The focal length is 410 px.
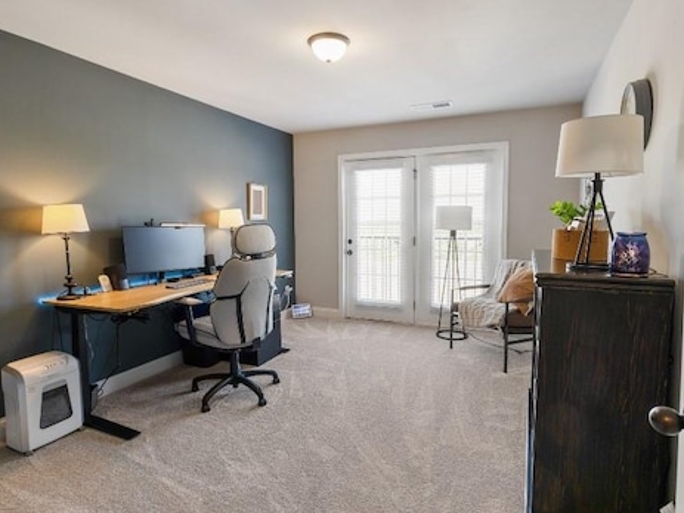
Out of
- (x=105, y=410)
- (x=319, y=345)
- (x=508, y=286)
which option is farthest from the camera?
(x=319, y=345)

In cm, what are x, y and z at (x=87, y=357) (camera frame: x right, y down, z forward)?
(-166, 66, 273)

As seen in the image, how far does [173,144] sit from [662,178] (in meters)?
3.46

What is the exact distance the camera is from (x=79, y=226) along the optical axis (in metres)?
2.56

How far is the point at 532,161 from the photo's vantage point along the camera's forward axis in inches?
165

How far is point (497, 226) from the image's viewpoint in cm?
440

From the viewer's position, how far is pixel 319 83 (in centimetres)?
337

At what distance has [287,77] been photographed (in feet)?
10.6

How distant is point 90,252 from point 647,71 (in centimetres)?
350

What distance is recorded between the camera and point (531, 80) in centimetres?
332

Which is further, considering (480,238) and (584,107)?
(480,238)

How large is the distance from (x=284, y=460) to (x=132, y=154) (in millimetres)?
2543

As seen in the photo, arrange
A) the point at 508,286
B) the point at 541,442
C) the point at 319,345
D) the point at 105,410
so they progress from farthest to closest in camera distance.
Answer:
the point at 319,345
the point at 508,286
the point at 105,410
the point at 541,442

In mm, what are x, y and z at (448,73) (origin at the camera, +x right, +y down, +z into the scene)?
(824, -1416, 3150)

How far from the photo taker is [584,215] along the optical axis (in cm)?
209

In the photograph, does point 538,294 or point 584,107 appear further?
point 584,107

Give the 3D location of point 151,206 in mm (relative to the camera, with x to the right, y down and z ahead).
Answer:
(-1569, -417, 3417)

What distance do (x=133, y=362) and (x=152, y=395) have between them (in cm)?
42

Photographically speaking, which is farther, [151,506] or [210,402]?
[210,402]

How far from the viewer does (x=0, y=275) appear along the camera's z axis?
96.8 inches

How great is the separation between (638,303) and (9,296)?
3.22 metres

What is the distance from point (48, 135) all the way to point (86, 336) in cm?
135

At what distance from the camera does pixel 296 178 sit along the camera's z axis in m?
5.35
